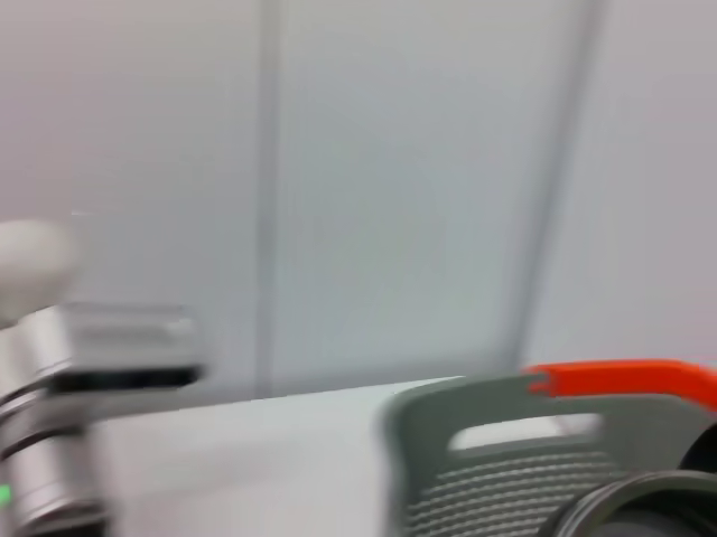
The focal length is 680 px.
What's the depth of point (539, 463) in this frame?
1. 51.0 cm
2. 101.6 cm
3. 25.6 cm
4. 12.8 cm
1
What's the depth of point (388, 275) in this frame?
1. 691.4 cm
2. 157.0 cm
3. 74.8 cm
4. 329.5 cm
3
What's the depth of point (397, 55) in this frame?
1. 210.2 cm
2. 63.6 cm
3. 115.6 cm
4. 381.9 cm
2
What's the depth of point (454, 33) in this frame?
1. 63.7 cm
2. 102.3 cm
1
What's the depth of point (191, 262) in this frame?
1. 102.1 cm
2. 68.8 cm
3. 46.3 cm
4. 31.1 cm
2
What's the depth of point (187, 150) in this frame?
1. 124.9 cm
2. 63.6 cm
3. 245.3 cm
2
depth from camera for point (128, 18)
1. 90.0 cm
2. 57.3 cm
2
